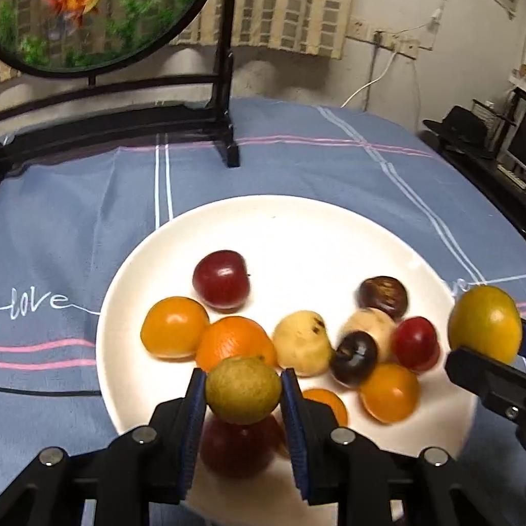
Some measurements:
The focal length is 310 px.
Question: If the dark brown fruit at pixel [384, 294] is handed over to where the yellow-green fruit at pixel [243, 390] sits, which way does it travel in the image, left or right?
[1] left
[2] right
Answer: [1] left

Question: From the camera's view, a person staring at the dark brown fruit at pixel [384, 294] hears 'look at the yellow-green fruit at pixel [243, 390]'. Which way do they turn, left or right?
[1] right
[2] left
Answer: [2] left

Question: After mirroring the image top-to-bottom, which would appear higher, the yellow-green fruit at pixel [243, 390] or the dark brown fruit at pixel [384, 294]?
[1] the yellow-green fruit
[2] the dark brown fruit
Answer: [1] the yellow-green fruit

